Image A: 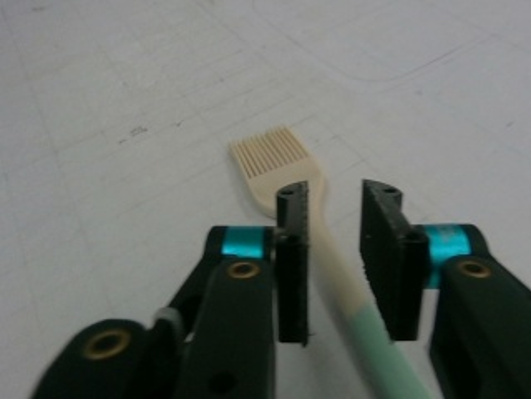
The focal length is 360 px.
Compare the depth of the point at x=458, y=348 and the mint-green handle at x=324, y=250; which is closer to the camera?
The point at x=458, y=348
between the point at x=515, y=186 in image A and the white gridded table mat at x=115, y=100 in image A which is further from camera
The white gridded table mat at x=115, y=100 in image A
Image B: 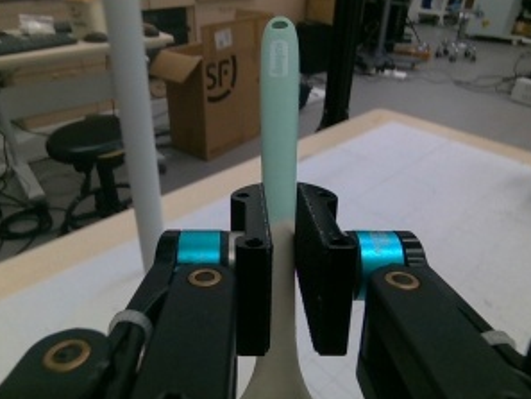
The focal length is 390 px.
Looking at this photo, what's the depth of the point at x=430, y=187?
617 millimetres
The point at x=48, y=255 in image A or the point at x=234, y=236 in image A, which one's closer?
The point at x=234, y=236 in image A
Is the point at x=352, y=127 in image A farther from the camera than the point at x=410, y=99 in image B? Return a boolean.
False
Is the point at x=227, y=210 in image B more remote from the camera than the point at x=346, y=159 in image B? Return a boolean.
False
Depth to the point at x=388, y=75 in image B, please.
3480 millimetres
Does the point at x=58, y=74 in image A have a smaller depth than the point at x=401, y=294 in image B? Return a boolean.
False
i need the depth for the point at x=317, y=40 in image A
229 millimetres
